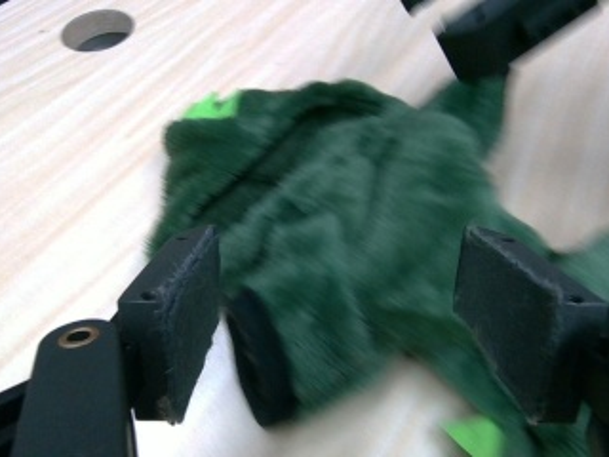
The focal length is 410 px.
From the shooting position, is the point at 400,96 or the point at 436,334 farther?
the point at 400,96

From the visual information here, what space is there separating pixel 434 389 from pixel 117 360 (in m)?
0.14

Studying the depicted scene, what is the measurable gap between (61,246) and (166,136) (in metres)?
0.07

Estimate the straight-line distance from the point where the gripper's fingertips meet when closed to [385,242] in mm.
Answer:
38

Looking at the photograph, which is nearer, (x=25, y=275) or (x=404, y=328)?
(x=404, y=328)

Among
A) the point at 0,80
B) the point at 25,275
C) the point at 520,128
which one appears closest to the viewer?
the point at 25,275

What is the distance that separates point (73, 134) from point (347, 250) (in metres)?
0.18

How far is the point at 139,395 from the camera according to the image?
0.232ft

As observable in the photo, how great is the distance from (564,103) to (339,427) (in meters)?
0.23

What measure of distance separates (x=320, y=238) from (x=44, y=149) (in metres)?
0.18

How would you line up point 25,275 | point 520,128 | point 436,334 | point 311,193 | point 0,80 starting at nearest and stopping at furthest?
point 436,334 < point 311,193 < point 25,275 < point 520,128 < point 0,80

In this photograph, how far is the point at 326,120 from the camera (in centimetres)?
20.0

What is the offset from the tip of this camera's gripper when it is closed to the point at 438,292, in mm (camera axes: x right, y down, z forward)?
(37, 14, 29)

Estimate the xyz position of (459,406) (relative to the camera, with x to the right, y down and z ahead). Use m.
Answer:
(0.060, 0.069, 0.160)

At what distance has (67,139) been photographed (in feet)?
0.77

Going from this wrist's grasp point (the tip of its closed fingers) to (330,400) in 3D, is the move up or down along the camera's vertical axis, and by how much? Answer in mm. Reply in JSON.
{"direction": "down", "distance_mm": 55}

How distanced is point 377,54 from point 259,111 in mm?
127

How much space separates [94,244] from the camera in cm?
19.9

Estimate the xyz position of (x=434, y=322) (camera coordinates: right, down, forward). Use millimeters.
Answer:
(45, 33, 143)

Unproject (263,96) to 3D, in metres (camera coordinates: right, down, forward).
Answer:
(-0.019, -0.062, 0.194)

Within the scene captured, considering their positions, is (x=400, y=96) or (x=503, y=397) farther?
(x=400, y=96)

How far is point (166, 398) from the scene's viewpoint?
7.1 centimetres

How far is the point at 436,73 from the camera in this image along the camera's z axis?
263 mm

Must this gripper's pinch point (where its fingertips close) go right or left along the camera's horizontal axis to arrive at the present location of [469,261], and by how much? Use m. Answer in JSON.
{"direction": "right", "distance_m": 0.029}

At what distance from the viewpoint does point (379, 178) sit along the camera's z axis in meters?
0.16

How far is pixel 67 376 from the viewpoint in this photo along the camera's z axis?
0.06 m

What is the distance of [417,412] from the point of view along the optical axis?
159 mm
